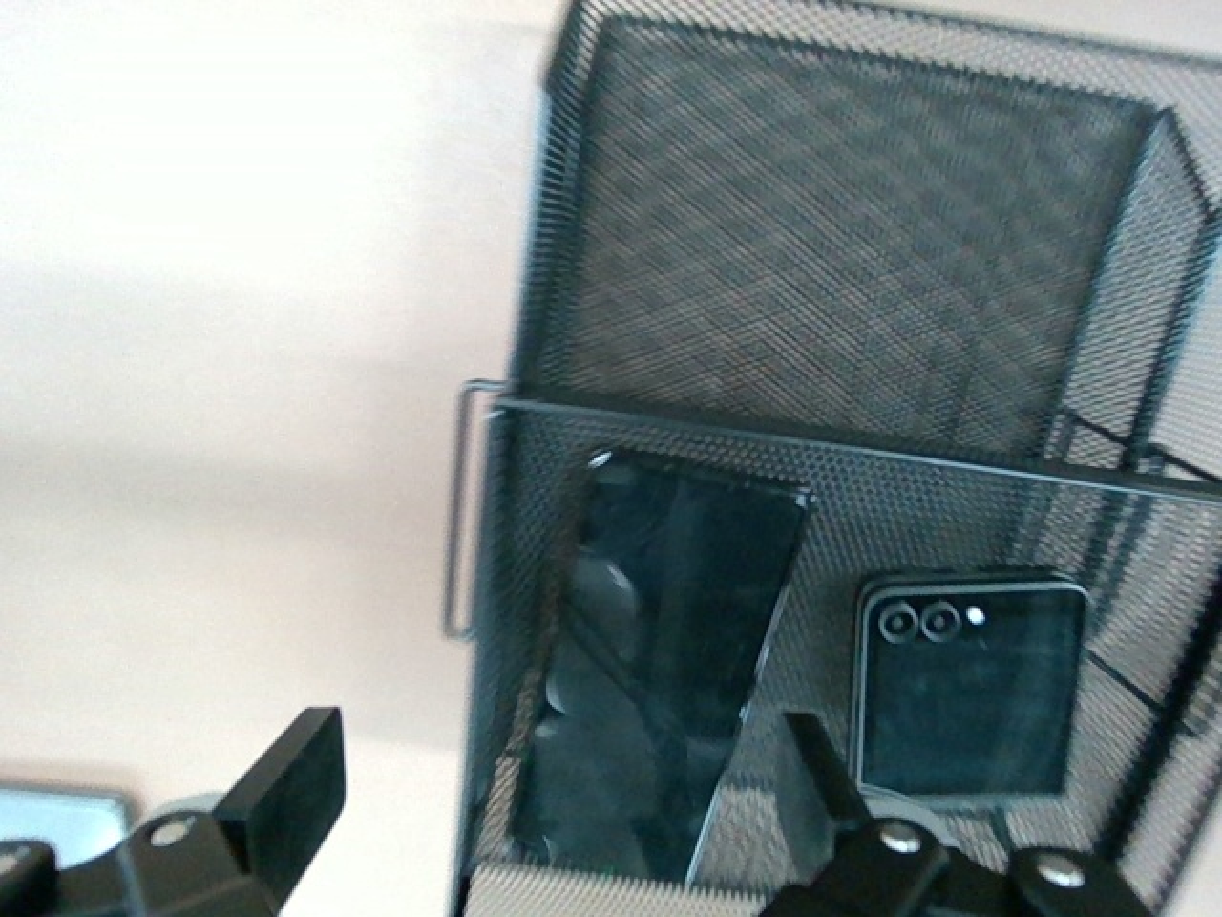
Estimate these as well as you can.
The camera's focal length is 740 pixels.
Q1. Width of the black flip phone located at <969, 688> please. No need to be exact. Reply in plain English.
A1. Somewhere near 7 centimeters.

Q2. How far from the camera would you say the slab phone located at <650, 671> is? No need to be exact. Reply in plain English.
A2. 25 centimeters or so.

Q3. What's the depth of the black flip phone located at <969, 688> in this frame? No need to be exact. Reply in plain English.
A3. It's roughly 24 centimeters from the lens.

